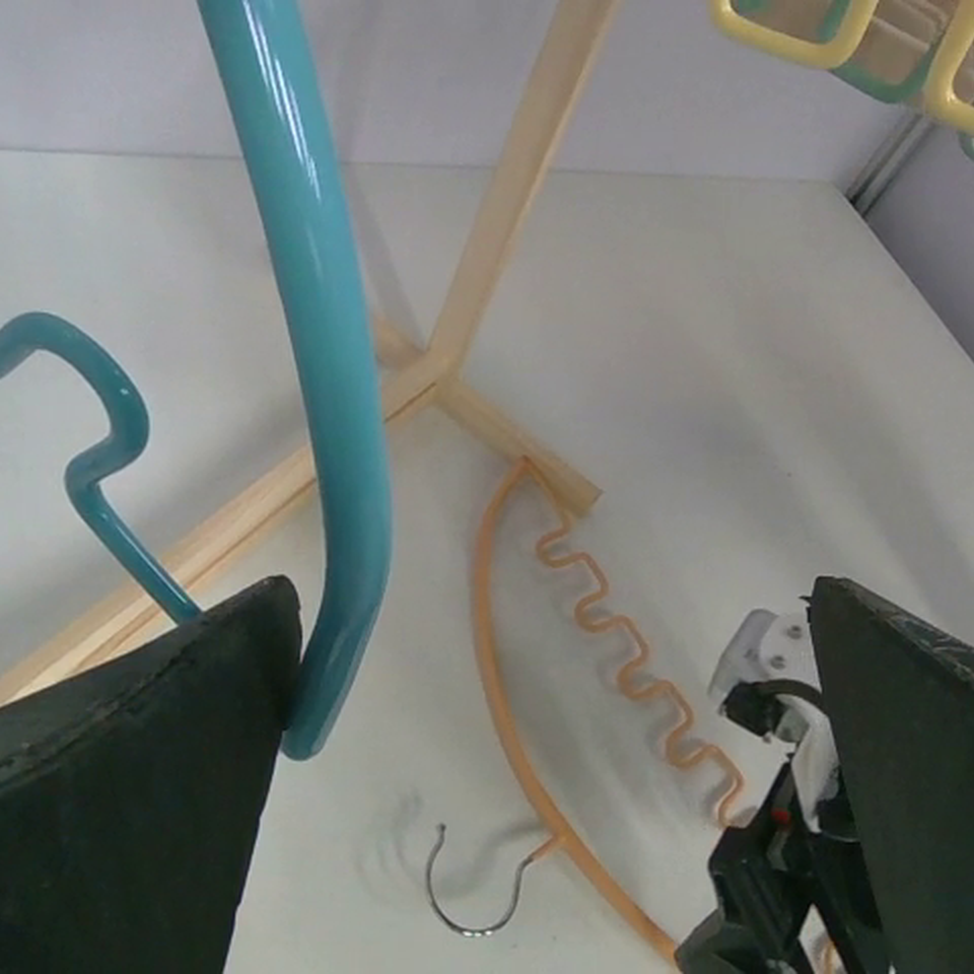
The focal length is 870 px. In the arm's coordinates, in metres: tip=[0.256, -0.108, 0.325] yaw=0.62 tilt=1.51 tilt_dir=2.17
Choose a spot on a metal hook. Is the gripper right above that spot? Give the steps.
Metal hook: pixel (467, 932)
Going straight down, the gripper lands at: (306, 924)
Gap right in the image ≈ 0.077 m
Gap up in the image ≈ 0.001 m
Image right, in the arm's axes = (cos(yaw), sin(yaw)) = (cos(0.62), sin(0.62)) = (0.814, 0.581)
Image up, in the arm's axes = (-sin(yaw), cos(yaw)) = (-0.581, 0.814)
Move = gap right × image right + gap up × image up = 0.077 × (0.814, 0.581) + 0.001 × (-0.581, 0.814) = (0.062, 0.046) m
Goal = tip + move = (0.256, -0.108) + (0.062, 0.046) = (0.318, -0.062) m
Distance to move = √(0.062² + 0.046²) = 0.077 m
Lined up (within 0.02 m)? 0.077 ≥ 0.02, so no
